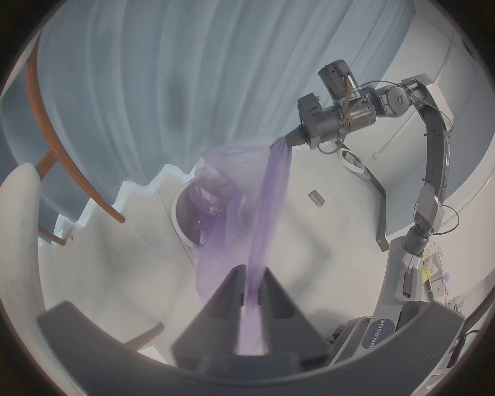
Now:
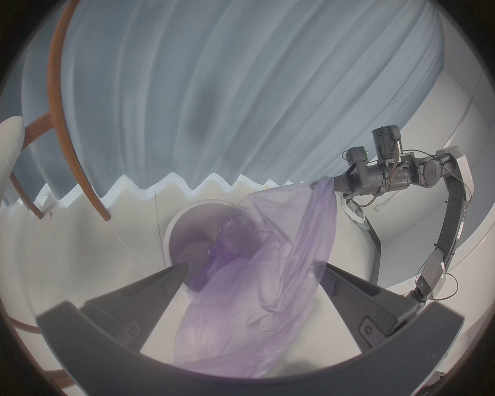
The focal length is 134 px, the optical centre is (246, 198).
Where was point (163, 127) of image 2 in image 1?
[146, 128]
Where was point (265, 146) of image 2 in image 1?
[244, 117]
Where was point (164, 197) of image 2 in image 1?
[165, 188]
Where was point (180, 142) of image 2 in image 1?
[164, 136]
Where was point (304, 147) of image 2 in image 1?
[283, 109]
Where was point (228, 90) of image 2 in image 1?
[190, 80]
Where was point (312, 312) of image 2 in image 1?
[322, 262]
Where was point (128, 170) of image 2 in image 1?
[128, 174]
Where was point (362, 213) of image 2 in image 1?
[361, 164]
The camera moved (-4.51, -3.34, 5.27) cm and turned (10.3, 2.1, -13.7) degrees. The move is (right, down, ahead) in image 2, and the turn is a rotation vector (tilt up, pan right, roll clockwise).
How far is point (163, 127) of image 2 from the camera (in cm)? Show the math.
Same point in image 1: (146, 128)
Lens distortion: too large to triangulate
Depth by eye ≈ 33.4 cm
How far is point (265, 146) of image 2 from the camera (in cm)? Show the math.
Same point in image 1: (244, 117)
Lens distortion: too large to triangulate
Depth by eye ≈ 64.3 cm
